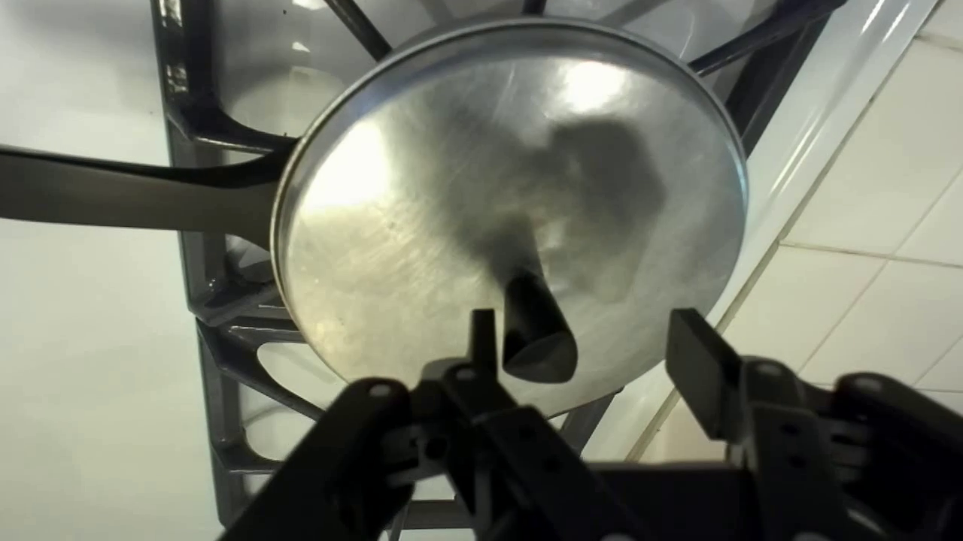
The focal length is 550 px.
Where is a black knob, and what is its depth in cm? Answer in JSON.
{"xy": [537, 330], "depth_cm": 15.7}
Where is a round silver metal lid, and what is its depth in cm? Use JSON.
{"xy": [471, 215], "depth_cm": 16.6}
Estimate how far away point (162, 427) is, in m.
0.359
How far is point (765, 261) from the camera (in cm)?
33.1
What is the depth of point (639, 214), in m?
0.174
